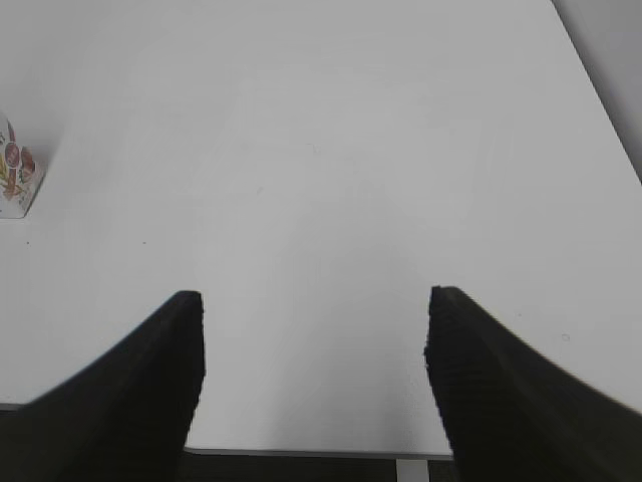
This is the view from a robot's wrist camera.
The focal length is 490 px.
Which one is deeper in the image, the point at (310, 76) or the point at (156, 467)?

The point at (310, 76).

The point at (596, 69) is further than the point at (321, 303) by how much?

218 millimeters.

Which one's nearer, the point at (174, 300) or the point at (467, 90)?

The point at (174, 300).

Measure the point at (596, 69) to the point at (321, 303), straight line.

465 millimeters.

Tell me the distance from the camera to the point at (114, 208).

427 millimeters.

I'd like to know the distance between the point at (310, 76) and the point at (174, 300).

470 millimeters.

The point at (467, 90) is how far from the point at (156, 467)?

523 millimeters.

